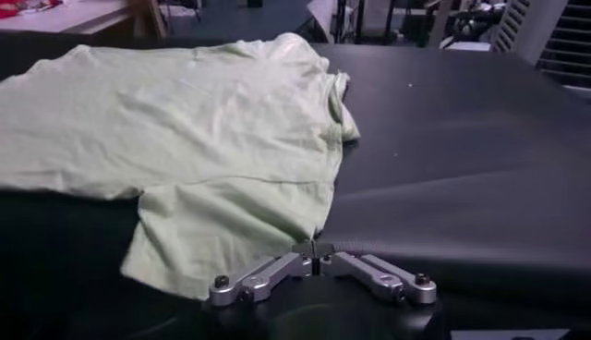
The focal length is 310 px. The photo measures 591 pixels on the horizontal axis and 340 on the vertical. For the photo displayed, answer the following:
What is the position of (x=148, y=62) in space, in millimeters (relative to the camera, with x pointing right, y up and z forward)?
(-274, 207, 555)

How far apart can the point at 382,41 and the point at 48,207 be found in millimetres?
3607

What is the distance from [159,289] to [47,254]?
116 millimetres

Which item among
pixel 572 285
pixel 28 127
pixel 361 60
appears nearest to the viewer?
pixel 572 285

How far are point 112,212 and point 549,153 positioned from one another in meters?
0.503

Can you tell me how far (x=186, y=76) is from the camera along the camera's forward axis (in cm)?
50.4

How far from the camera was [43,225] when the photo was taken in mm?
271

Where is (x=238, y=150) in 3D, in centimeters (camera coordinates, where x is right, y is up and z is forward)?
(-6.6, 2.8, 34.6)

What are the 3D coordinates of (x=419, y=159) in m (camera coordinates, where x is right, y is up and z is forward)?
(0.147, 0.019, 0.365)

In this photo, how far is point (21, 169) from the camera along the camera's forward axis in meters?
0.311

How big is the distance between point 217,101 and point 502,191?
1.217 ft

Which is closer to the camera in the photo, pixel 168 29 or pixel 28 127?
pixel 28 127

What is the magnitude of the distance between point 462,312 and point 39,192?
40.2 cm

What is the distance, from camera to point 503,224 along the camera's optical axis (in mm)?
285

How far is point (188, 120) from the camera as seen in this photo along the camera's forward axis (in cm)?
38.8

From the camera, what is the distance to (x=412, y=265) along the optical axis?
0.251 m

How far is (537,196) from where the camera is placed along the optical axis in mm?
317

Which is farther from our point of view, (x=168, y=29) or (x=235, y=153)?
(x=168, y=29)

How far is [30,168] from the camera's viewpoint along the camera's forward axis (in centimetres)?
31.2

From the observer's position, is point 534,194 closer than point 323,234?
No

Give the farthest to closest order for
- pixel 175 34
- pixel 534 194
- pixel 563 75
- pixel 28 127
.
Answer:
1. pixel 175 34
2. pixel 563 75
3. pixel 28 127
4. pixel 534 194

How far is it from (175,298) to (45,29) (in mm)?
945

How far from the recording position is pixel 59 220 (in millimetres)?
274
